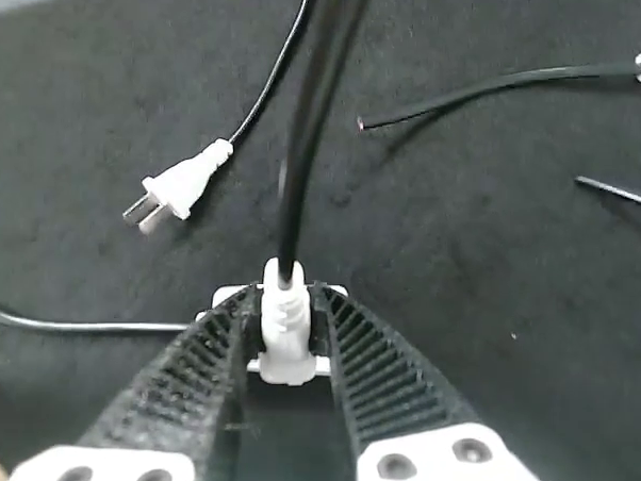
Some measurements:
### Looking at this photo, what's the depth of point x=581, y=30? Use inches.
The camera is 8.6 inches from point x=581, y=30.

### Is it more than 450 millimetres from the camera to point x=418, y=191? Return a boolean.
False

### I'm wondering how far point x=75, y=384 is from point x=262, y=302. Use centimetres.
Best guess: 10.3 centimetres.

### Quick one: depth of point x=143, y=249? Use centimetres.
It's about 19.9 centimetres away.

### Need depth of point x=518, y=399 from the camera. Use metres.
That's 0.167 metres.

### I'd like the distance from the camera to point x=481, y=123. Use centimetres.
20.6 centimetres.

